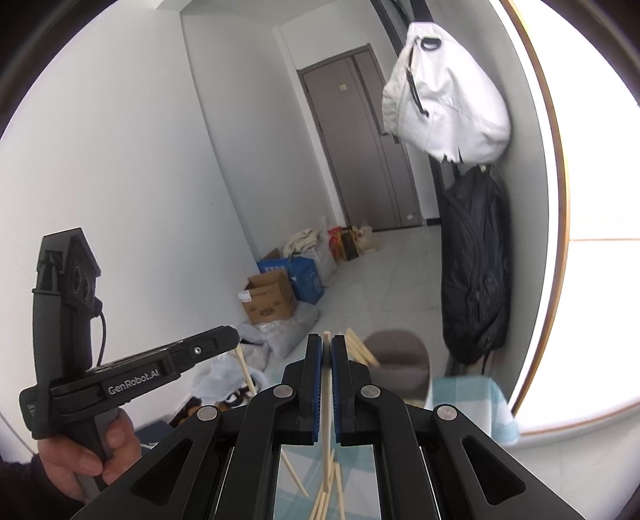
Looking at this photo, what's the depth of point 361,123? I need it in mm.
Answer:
2129 millimeters
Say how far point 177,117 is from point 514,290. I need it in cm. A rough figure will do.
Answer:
164 centimeters
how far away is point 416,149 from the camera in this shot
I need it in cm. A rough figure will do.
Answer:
206 centimeters
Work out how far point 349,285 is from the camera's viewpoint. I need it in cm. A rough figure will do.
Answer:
175 centimeters
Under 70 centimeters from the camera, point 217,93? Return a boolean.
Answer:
False
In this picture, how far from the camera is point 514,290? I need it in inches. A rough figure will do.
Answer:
16 inches
